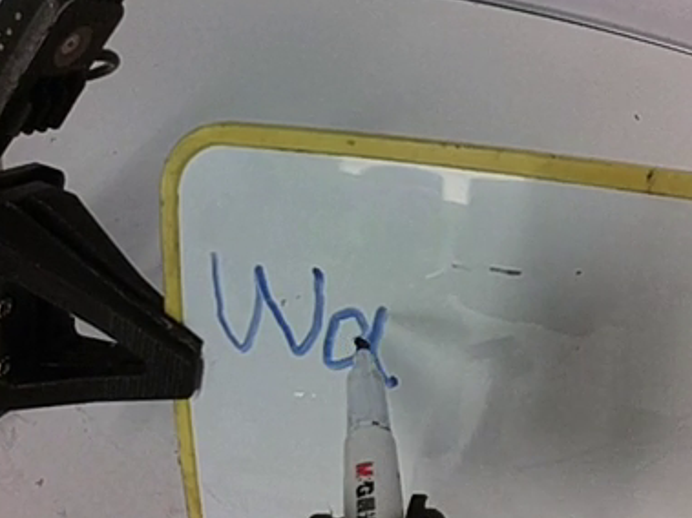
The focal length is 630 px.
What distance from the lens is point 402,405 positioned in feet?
0.545

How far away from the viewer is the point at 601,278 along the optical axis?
139mm

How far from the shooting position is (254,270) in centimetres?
16.9

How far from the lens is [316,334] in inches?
6.63

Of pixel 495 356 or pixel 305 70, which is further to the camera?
pixel 305 70

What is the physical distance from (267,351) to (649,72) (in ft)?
1.337

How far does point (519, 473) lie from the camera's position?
0.161 metres

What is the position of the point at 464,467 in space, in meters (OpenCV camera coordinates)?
(0.032, 0.058, 0.166)

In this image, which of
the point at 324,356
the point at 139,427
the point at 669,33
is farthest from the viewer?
the point at 669,33

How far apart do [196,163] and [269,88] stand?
0.348 meters

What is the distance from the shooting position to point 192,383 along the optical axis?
7.28 inches

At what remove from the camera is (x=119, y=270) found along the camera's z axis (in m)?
0.191

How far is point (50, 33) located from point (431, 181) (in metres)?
0.111

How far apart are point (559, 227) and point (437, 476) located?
7.9 centimetres

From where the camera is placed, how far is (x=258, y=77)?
19.91 inches

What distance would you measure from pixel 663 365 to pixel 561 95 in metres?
0.343

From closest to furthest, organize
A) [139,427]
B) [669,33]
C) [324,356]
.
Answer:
[324,356] → [139,427] → [669,33]

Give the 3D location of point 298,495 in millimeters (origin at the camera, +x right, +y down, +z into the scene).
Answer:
(-15, 74, 188)

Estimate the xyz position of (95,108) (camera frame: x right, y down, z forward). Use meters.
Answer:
(-0.223, -0.131, 0.520)

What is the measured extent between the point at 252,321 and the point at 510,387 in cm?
7.2

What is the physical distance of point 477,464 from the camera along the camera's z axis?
6.45 inches

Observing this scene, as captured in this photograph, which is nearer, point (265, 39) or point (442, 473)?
point (442, 473)

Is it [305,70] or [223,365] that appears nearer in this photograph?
[223,365]
